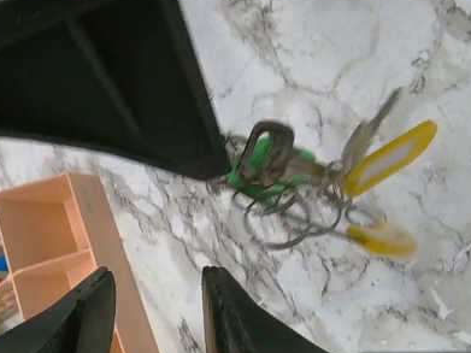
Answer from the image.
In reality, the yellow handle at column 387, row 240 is 23 millimeters wide.
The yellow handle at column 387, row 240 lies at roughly 319 millimeters from the camera.
